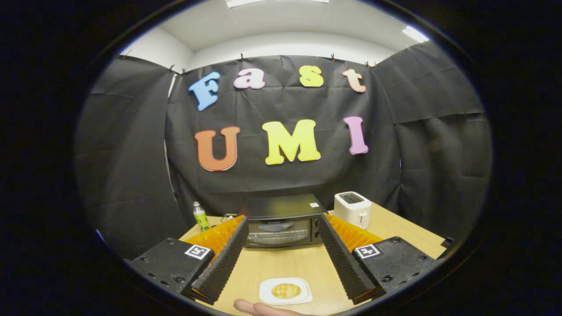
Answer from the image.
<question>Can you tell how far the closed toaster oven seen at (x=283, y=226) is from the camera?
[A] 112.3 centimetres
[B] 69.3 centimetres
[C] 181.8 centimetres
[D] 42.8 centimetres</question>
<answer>D</answer>
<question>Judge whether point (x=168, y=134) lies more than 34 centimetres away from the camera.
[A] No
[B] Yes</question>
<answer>B</answer>
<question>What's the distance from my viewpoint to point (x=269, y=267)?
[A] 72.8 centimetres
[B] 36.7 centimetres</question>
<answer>B</answer>
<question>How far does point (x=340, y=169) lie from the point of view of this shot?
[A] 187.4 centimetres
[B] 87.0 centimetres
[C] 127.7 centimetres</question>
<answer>B</answer>
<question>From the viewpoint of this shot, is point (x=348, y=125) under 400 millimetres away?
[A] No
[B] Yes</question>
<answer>A</answer>
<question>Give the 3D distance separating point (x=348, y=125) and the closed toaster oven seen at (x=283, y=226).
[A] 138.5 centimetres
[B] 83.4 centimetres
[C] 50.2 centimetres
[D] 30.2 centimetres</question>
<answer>B</answer>
